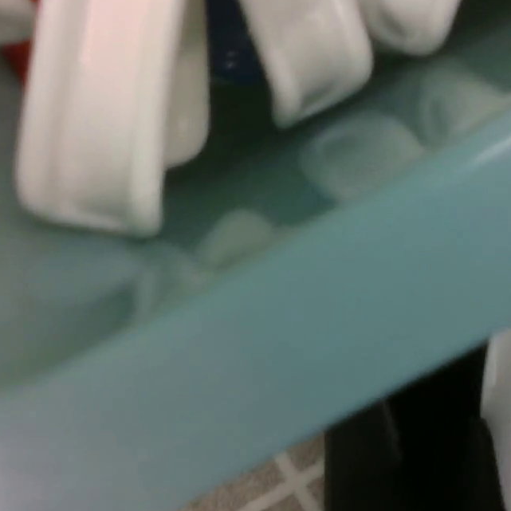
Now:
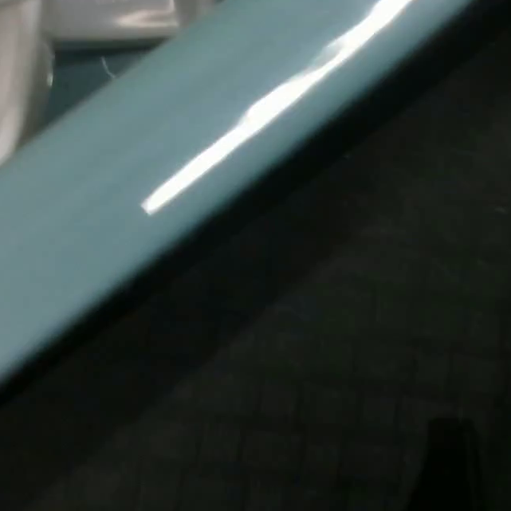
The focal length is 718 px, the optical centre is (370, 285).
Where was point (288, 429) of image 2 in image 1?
out of view
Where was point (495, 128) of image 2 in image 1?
out of view
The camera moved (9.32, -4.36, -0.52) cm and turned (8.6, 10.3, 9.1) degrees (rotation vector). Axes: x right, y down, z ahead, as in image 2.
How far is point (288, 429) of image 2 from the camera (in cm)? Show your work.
Match in image 1: out of view, so can't triangulate
Depth by eye: about 14.9 cm
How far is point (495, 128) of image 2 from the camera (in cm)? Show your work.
Match in image 1: out of view, so can't triangulate
Depth by eye: about 16.1 cm
